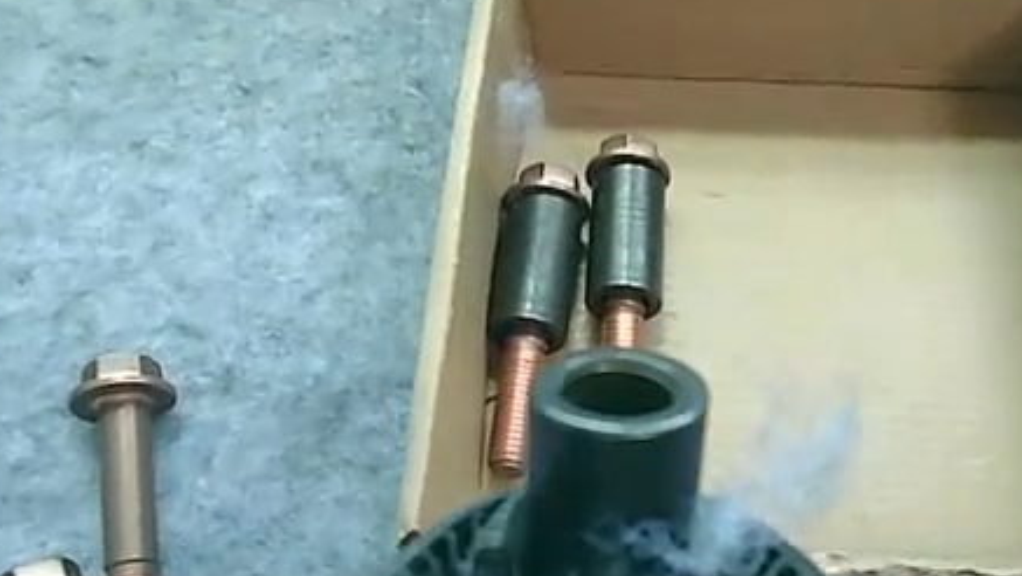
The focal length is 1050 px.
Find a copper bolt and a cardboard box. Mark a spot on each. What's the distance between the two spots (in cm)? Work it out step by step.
Copper bolt: pixel (522, 354), depth ≈ 23.1 cm
Cardboard box: pixel (936, 214), depth ≈ 27.2 cm
Gap across the image ≈ 10.7 cm
Depth gap = 27.2 − 23.1 = 4.1 cm
Total distance = √(gap across the image² + depth gap²) = √(10.7² + 4.1²) = 11.5 cm
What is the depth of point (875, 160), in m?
0.280
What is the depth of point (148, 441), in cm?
22.3
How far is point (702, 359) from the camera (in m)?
0.246
